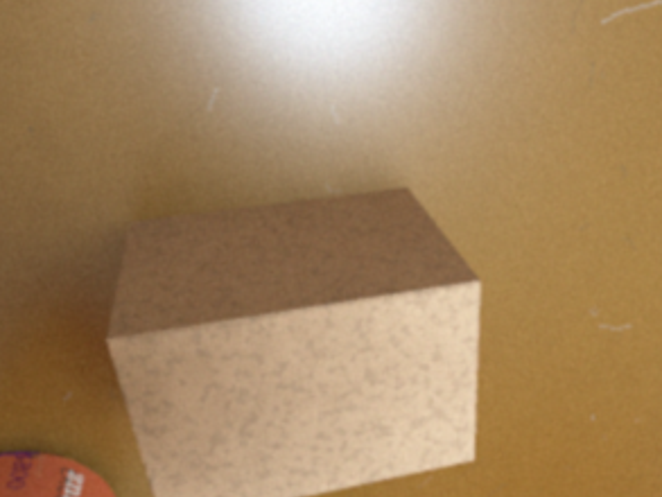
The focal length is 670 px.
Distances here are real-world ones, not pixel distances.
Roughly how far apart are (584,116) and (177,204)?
0.467ft

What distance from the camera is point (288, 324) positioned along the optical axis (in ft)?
0.543

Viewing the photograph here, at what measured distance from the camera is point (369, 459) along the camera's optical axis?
0.620 feet

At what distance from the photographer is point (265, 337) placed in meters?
0.166

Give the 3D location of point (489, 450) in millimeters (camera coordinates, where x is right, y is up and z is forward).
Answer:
(72, -92, 295)

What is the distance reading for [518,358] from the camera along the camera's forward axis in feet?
0.904

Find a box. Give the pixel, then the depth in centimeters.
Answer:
(294, 349), 16.9 centimeters

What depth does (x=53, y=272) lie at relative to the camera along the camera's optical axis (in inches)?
8.92

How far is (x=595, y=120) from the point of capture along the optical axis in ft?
0.774

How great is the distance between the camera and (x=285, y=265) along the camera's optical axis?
0.187m

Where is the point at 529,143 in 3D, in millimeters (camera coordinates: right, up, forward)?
(70, 37, 235)

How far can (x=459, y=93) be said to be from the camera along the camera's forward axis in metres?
0.224
